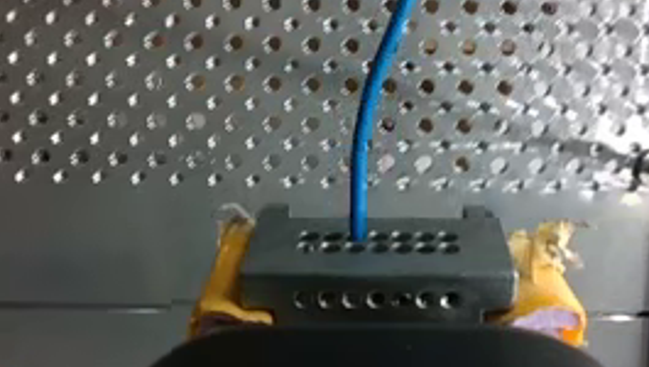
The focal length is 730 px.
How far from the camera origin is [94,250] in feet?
1.316

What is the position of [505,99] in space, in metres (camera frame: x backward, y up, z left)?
(-0.378, 0.044, -0.095)

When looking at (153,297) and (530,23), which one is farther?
(153,297)

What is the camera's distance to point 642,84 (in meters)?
0.374

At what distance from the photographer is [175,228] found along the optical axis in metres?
0.397

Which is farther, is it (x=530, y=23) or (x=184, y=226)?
(x=184, y=226)

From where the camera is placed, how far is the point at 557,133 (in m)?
0.379

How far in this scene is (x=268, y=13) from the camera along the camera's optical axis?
1.244ft

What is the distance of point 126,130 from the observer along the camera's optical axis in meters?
0.391

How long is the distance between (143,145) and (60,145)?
4.3cm

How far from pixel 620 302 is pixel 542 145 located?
97 millimetres

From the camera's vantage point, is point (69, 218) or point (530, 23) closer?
point (530, 23)

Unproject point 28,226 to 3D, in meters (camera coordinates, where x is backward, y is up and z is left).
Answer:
(-0.401, -0.023, 0.156)

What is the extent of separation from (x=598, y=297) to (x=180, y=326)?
229 mm

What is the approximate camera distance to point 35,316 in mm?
408

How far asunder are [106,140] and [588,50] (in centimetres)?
25.5

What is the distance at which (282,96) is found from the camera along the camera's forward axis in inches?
15.14

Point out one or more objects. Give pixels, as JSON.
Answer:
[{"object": "black connector", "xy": [366, 272]}]
